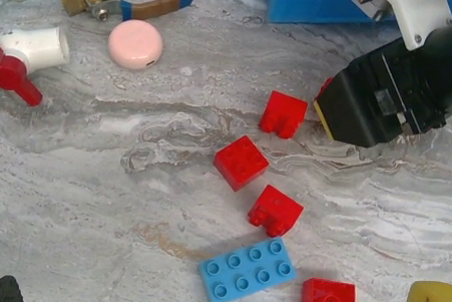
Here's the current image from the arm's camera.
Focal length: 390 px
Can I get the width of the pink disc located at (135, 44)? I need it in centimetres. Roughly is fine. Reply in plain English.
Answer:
In reality, the pink disc located at (135, 44) is 5 centimetres wide.
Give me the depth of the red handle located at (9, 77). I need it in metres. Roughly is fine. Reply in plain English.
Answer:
The range from the camera to the red handle located at (9, 77) is 0.30 metres.
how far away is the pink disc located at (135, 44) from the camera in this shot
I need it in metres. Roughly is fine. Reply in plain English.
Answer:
From where the picture was taken, the pink disc located at (135, 44) is about 0.35 metres away.
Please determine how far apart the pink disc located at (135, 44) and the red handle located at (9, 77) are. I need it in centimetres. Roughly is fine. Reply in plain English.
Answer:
From the pink disc located at (135, 44) to the red handle located at (9, 77) it is 11 centimetres.
